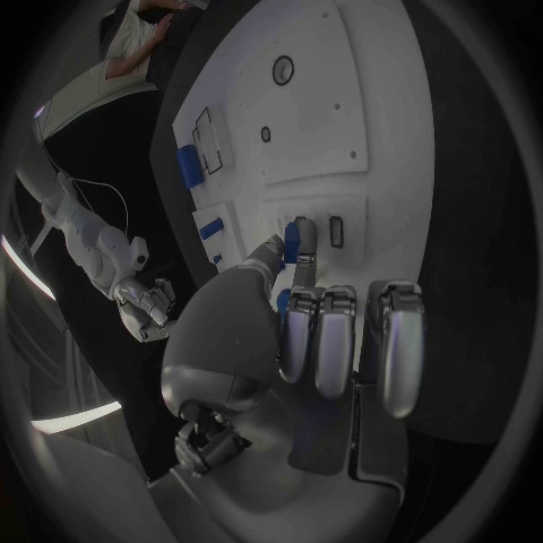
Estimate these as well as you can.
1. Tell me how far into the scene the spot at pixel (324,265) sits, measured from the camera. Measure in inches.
Approx. 6.4 in.
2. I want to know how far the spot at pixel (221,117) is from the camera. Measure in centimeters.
Approx. 15.0 cm.
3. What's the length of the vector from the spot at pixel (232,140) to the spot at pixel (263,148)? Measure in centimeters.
Approx. 5.9 cm.
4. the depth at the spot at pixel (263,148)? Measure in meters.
Approx. 0.137 m.
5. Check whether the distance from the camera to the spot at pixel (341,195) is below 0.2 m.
Yes.
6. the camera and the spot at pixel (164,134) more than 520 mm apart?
No.
